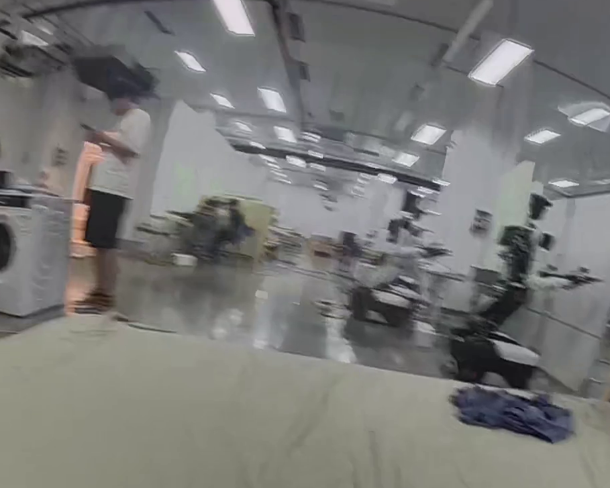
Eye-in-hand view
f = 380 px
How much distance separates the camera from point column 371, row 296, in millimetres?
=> around 4226 millimetres
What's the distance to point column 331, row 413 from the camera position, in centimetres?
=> around 72.6 centimetres
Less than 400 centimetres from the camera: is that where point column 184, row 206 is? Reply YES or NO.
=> NO
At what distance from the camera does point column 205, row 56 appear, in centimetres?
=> around 746.2 centimetres
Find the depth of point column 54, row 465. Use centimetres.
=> around 38.2 centimetres
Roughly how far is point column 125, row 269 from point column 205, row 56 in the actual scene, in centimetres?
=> around 492.8 centimetres
